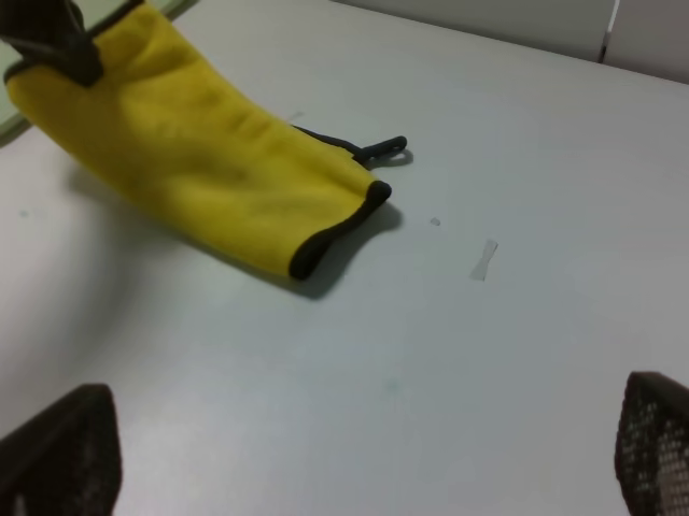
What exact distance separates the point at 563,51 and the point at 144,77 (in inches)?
16.00

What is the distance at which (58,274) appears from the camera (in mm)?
487

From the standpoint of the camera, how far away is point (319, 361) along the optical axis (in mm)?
428

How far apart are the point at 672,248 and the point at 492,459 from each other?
221 mm

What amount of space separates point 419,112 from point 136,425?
366 mm

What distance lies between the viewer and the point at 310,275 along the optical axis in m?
0.475

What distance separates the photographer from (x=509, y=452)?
0.382 metres

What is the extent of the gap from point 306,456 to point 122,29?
316mm

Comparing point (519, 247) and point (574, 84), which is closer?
point (519, 247)

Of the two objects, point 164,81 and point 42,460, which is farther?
point 164,81

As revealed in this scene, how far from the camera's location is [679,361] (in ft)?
1.369

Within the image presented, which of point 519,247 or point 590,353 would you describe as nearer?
point 590,353

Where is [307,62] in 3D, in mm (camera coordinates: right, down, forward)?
(-35, -201, 658)

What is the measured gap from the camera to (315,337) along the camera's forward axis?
440mm

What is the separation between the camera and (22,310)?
0.468 m

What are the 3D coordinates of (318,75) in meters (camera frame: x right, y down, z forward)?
(-0.024, -0.184, 0.641)

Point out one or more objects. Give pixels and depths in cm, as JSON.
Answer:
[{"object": "towel", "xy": [205, 162], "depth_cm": 49.5}]

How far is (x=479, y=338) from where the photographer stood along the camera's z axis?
43.4cm
